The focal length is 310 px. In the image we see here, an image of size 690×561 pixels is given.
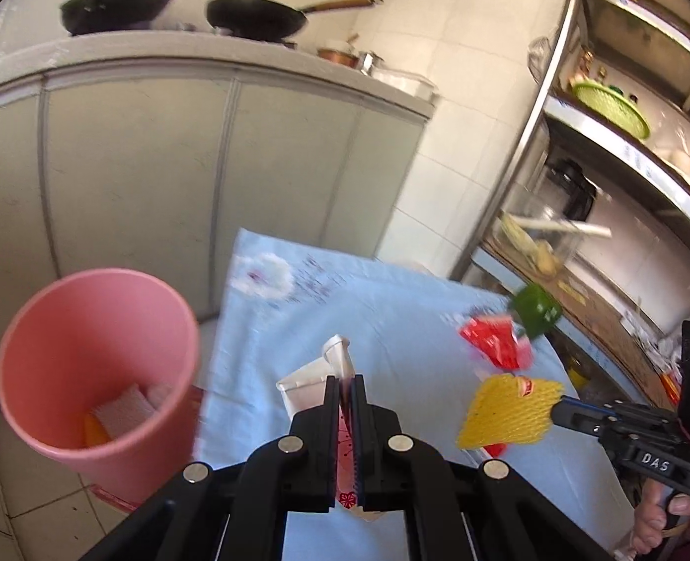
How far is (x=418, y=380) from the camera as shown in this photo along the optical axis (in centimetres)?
31.1

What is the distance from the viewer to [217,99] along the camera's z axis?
50.8 cm

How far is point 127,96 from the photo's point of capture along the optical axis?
14.54 inches

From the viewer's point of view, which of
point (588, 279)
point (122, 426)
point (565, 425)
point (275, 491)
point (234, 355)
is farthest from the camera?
point (588, 279)

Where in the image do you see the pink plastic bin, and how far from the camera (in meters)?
(95, 364), 0.292 meters

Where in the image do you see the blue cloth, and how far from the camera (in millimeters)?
(398, 329), 367 millimeters

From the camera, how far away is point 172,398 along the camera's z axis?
196 mm

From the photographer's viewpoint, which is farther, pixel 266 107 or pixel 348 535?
pixel 266 107

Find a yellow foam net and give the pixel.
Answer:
[507, 411]

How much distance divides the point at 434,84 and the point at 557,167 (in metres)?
0.520

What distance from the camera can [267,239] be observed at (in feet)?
1.369

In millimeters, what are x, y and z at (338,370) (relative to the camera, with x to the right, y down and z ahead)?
(-3, 38, 126)

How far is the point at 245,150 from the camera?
2.086 feet

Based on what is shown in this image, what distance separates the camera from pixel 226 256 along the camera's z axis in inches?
30.71

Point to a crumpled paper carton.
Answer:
[318,381]

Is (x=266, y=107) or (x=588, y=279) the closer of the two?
(x=266, y=107)

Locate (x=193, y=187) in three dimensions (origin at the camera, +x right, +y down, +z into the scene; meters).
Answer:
(-0.330, -0.212, 0.597)

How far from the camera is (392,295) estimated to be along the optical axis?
0.417m

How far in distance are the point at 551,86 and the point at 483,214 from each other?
1.145ft

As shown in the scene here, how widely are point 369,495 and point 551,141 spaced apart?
1.050 meters

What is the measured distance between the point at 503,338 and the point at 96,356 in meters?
0.535
